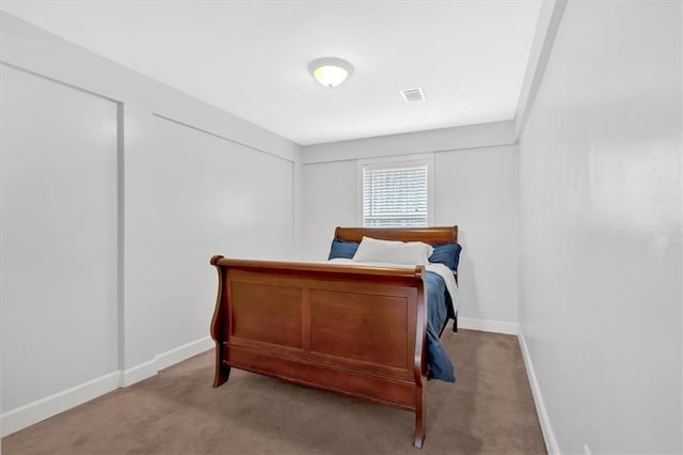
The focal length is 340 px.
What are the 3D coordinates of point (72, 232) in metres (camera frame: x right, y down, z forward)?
(-1.80, 0.03, 2.26)

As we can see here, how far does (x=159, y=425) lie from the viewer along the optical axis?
6.58 feet

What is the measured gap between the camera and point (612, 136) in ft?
3.05

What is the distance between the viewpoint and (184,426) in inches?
78.5

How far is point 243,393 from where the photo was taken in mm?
2393

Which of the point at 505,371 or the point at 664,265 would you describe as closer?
the point at 664,265

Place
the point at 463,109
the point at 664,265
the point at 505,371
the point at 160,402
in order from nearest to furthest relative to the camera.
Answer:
the point at 664,265, the point at 160,402, the point at 505,371, the point at 463,109

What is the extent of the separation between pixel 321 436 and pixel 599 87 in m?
2.03

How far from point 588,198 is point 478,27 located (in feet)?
4.60

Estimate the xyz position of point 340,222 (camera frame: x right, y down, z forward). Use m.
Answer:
(-0.01, -0.07, 4.68)

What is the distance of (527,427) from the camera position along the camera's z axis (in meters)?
1.98

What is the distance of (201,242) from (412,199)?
2.53 metres

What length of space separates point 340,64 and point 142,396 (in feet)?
8.93

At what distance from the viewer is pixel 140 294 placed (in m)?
2.67

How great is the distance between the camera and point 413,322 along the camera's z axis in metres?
1.92

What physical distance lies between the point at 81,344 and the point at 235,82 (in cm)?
225

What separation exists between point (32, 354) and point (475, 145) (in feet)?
14.0

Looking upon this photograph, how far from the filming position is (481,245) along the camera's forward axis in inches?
154

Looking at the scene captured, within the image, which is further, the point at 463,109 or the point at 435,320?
the point at 463,109

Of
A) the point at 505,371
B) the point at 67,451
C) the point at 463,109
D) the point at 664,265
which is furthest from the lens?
the point at 463,109

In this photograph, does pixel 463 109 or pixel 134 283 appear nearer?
pixel 134 283

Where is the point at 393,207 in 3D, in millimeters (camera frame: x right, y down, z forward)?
(672, -256, 4398)

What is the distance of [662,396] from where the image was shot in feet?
2.23
